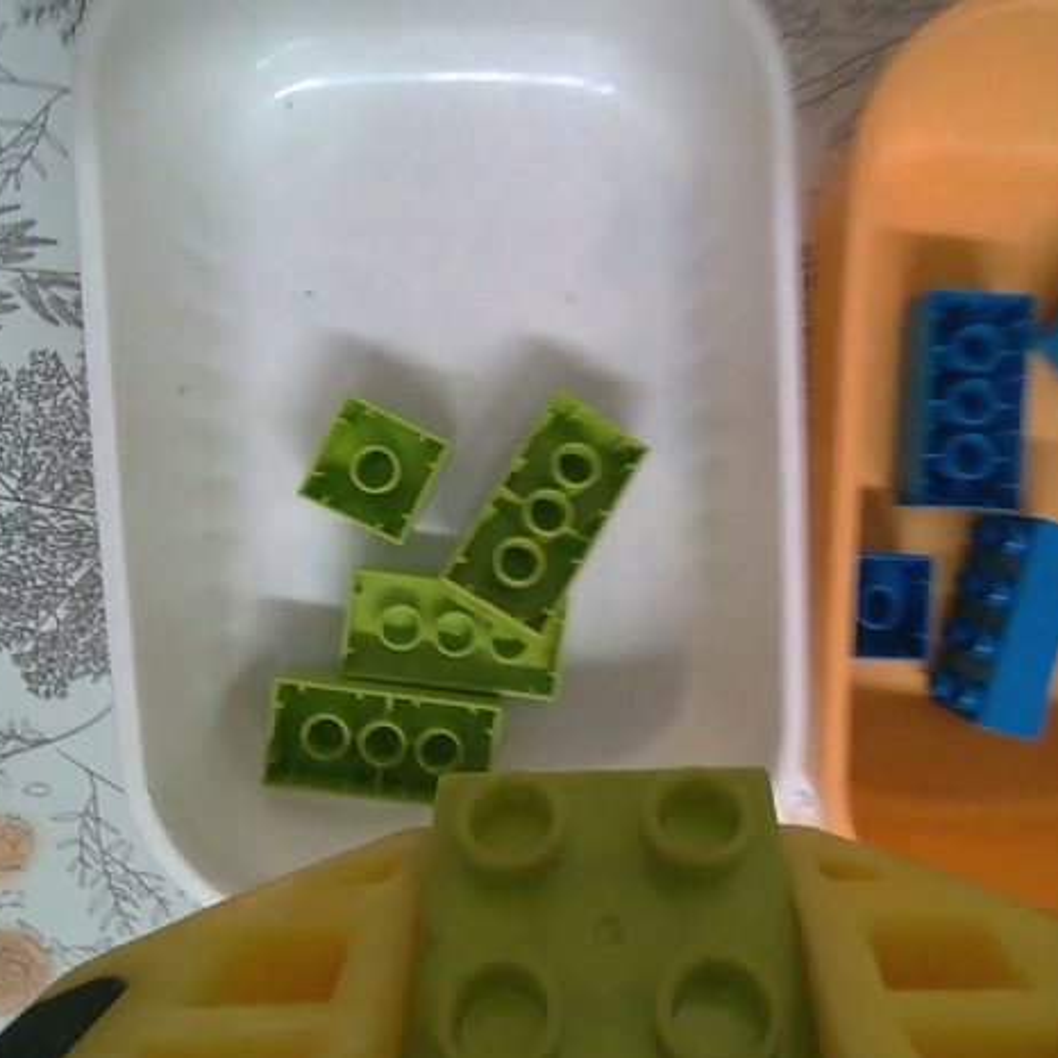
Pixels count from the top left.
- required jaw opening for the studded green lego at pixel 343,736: 1.3 inches
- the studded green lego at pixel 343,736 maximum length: 2.5 inches
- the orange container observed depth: 10.2 inches
